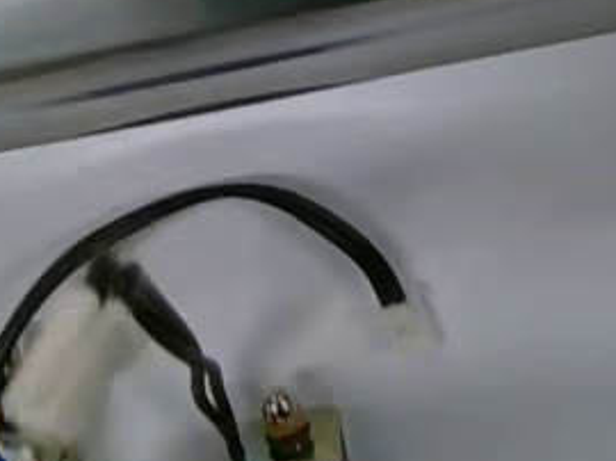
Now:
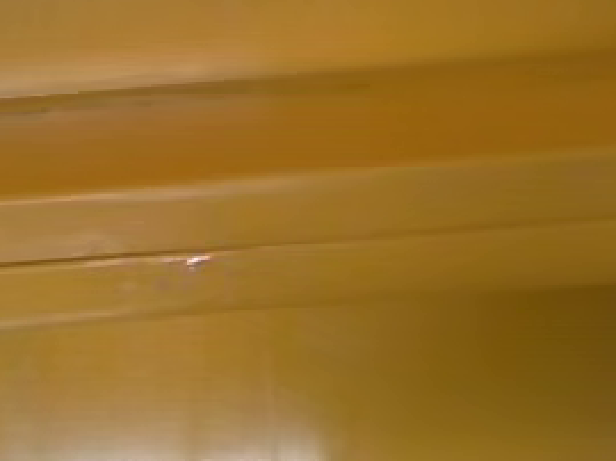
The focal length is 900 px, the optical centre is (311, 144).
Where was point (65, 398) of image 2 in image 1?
out of view
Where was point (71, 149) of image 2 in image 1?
out of view
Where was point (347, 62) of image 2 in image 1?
out of view
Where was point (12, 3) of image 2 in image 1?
out of view
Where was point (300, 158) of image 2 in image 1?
out of view
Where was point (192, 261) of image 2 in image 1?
out of view
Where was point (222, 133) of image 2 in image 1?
out of view
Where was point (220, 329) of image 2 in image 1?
out of view
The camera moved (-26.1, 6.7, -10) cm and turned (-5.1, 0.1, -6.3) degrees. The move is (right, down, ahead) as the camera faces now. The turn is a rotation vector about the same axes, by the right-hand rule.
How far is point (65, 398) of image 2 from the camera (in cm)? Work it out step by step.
In image 1: out of view, so can't triangulate
Depth by eye ≈ 26.9 cm
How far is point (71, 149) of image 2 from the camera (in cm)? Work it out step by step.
In image 1: out of view, so can't triangulate
Depth by eye ≈ 20.9 cm
